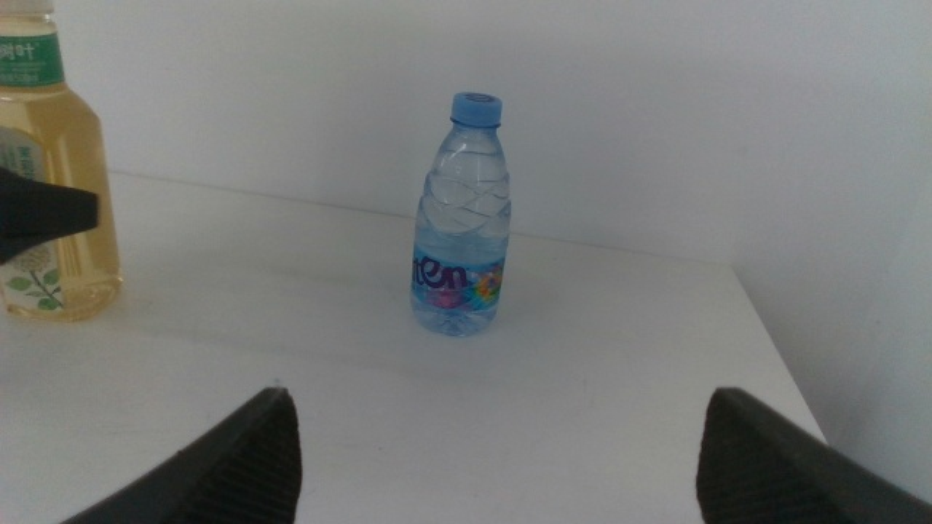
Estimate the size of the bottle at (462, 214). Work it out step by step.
True size ≈ 16.8 cm
Edge pixels: (454, 335), (472, 93)
Size in the image = √((472 − 454)² + (335 − 93)²) = 243 px
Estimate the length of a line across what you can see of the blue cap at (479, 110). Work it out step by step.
True size ≈ 2.9 cm
Edge pixels: (453, 107), (500, 113)
Size in the image = √((500 − 453)² + (113 − 107)²) = 47 px
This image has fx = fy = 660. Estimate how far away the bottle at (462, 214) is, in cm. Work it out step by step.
Depth = focal length × true size / size in the image = 660 × 16.8 / 243 = 45.6 cm
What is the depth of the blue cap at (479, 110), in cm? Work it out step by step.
Depth = focal length × true size / size in the image = 660 × 2.9 / 47 = 40.7 cm
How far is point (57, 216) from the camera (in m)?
0.359
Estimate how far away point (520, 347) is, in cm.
47.6
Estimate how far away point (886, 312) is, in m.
0.617
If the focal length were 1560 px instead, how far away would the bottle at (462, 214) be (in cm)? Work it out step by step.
Depth = focal length × true size / size in the image = 1560 × 16.8 / 243 = 107.9 cm
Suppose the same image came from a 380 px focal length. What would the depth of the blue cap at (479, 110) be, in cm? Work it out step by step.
Depth = focal length × true size / size in the image = 380 × 2.9 / 47 = 23.4 cm
